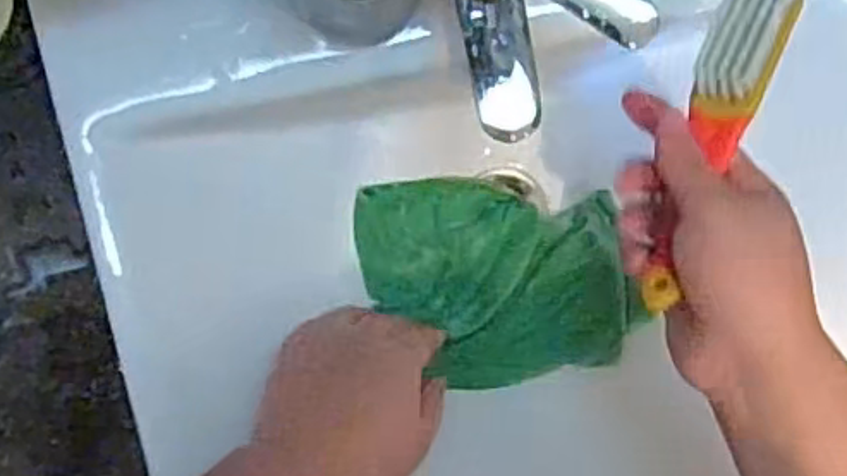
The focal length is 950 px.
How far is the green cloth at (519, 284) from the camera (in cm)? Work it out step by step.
Edges: (363, 286), (638, 286)
Physical size ≈ 18.2 cm
Apparent size = 638 - 363 = 275 px
Distance = focal length × physical size / apparent size = 950 × 18.2 / 275 = 62.9 cm
